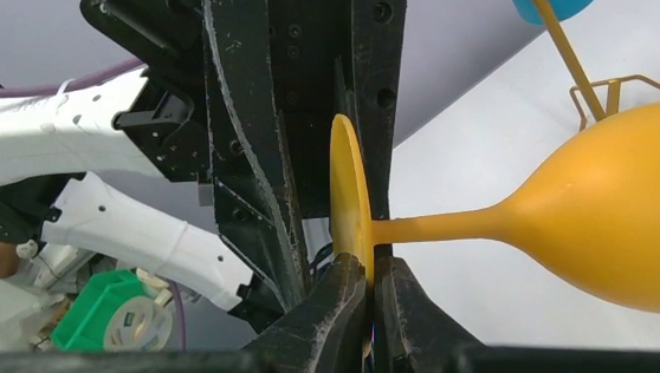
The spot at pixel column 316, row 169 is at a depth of 21 centimetres.
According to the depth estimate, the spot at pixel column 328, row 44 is 20 centimetres from the camera.
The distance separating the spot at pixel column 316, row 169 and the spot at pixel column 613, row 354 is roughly 19 centimetres.
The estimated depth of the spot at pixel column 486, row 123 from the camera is 67 centimetres.
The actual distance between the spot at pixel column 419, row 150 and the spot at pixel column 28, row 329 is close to 241 centimetres.
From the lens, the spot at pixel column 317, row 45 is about 20 centimetres away.
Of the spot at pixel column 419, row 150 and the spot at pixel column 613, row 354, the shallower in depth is the spot at pixel column 613, row 354.
